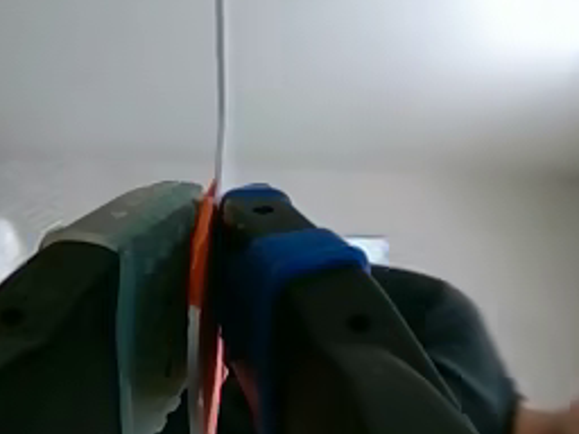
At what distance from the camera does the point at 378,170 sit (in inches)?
101.39

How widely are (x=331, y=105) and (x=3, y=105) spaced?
2.582 feet

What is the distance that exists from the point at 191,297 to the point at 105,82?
198.2 centimetres

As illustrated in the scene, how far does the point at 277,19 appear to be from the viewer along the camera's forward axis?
178.3 centimetres

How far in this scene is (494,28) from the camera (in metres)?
1.822

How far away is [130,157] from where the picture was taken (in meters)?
2.439

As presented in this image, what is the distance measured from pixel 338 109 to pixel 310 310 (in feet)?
6.936

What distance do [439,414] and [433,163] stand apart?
2.486 metres

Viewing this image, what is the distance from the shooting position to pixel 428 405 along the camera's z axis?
0.245 feet

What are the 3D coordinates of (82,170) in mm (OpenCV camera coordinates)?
(-576, -130, 2466)

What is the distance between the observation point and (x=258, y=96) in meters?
2.109

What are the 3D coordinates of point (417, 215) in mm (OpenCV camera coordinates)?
(370, -4, 2575)

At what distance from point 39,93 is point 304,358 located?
2083mm

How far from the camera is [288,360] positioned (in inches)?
3.81

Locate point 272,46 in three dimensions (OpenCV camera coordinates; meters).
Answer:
(-0.036, -0.365, 1.884)

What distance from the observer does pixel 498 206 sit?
261.2cm

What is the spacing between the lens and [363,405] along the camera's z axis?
7.4 cm

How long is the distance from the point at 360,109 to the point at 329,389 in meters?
2.129
